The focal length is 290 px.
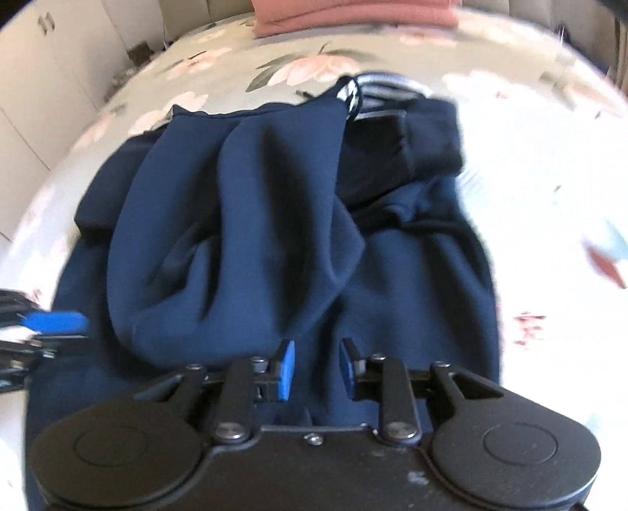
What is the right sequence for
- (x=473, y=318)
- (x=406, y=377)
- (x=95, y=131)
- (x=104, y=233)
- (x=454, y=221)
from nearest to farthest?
(x=406, y=377) → (x=473, y=318) → (x=454, y=221) → (x=104, y=233) → (x=95, y=131)

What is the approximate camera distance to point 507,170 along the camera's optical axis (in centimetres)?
28.9

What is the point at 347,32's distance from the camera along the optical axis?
0.60 metres

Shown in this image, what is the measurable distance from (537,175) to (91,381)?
0.58 metres

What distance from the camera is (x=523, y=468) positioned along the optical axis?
3.7cm

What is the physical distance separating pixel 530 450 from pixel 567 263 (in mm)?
285

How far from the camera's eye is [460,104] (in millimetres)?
366

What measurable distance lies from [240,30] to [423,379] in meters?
1.23

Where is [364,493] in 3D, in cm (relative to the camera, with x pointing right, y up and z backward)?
(0.8, -3.8, -4.0)

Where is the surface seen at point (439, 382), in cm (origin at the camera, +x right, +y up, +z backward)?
(3.7, -3.3, -7.8)

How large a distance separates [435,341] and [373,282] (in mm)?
68

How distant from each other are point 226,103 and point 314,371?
19.70 inches

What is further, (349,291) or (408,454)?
(349,291)

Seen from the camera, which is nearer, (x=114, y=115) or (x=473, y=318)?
(x=473, y=318)

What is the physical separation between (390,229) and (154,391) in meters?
0.23

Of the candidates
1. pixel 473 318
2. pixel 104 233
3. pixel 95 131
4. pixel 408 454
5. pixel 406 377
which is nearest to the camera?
pixel 408 454

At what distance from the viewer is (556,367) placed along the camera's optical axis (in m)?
0.18

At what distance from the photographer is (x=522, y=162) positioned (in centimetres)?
29.4

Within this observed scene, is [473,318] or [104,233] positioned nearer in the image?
[473,318]

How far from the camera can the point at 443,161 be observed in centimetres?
24.5

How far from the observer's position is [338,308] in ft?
0.74

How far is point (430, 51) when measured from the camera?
1.604ft

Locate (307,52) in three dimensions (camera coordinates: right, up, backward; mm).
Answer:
(-25, 521, -542)
